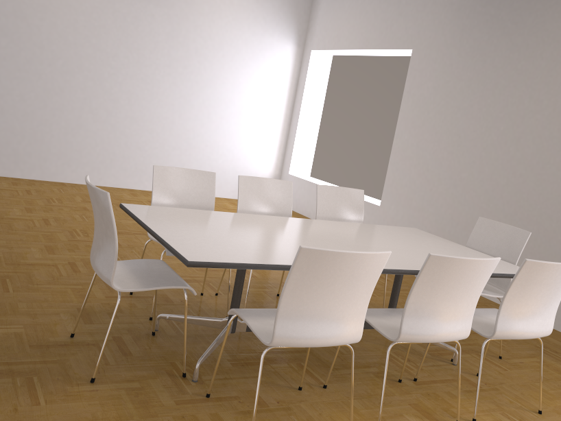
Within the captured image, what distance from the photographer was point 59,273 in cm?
443

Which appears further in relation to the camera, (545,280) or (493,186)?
(493,186)

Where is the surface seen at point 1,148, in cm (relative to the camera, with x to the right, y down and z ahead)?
(-358, -79, 770)

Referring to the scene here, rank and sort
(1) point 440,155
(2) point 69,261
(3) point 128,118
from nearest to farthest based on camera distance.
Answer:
(2) point 69,261 → (1) point 440,155 → (3) point 128,118

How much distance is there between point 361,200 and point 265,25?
4.89 metres

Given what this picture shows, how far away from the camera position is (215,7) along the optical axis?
864 centimetres

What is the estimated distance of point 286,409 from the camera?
9.98ft

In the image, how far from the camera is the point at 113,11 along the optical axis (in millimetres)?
7982

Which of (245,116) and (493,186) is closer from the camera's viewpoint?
(493,186)

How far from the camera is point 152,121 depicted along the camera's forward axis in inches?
337

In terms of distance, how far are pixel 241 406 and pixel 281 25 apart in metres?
7.26

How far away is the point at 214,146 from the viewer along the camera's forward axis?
9114mm

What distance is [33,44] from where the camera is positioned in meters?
7.61

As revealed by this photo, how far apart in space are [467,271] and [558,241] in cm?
298

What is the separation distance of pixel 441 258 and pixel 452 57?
177 inches

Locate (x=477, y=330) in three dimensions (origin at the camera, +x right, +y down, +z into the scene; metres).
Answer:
(1.08, 0.66, 3.37)

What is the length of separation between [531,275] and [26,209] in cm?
498

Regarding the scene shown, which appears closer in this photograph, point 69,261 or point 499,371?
point 499,371

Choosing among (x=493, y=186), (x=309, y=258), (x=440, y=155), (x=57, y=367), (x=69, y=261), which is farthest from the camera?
(x=440, y=155)

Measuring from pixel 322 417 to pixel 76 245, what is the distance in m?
3.05

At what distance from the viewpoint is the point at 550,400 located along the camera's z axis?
12.5ft

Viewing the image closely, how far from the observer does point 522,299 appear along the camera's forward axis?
3.27 metres

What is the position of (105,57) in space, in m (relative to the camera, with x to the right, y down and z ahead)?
(-2.34, -2.05, 8.07)
